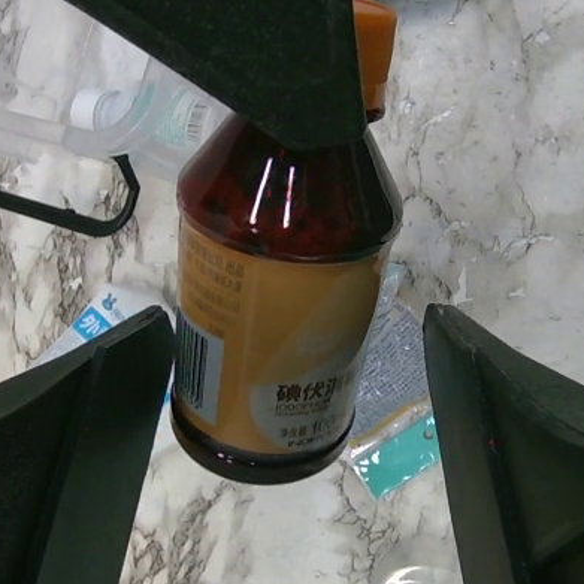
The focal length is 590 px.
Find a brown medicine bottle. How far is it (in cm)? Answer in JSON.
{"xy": [287, 230], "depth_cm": 9.9}
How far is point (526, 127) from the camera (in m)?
0.28
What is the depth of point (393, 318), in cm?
27.0
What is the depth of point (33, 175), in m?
0.37
